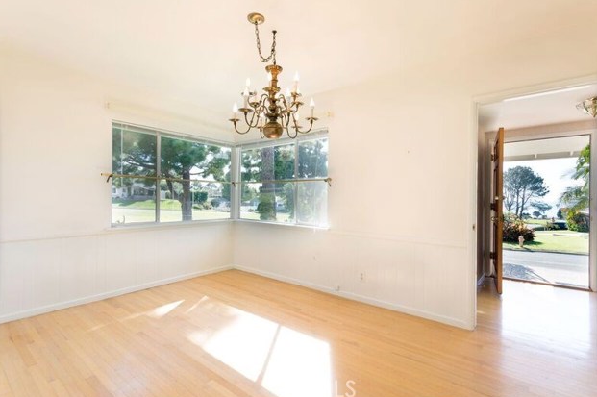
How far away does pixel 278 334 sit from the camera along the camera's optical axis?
265 centimetres

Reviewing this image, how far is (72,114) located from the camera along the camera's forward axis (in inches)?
128

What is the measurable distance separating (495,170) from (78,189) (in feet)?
18.0

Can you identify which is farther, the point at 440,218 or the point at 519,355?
the point at 440,218

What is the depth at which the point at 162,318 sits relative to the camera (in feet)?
9.78

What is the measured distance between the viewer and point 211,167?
189 inches

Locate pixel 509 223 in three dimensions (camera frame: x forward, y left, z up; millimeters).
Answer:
(6106, -4568, -544)

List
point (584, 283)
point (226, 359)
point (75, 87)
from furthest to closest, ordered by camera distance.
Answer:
point (584, 283) → point (75, 87) → point (226, 359)

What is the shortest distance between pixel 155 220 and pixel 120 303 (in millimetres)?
1176

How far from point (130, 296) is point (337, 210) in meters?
2.89

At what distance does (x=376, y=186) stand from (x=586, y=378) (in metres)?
2.29

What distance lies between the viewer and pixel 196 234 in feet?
15.1

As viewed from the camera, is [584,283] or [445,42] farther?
[584,283]

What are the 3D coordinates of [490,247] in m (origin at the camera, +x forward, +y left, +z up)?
(4.71, -3.22, -0.82)

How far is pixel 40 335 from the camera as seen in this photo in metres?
2.60

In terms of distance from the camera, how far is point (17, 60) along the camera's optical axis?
2890 millimetres

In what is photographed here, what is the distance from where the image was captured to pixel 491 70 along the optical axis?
2.68 metres

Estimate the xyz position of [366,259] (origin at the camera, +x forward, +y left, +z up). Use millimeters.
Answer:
(3477, -841, -747)

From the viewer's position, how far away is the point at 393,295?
128 inches

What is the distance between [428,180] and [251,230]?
2981 millimetres

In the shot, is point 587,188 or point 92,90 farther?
point 587,188

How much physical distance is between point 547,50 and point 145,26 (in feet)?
11.4

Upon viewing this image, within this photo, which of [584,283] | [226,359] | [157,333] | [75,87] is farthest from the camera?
[584,283]
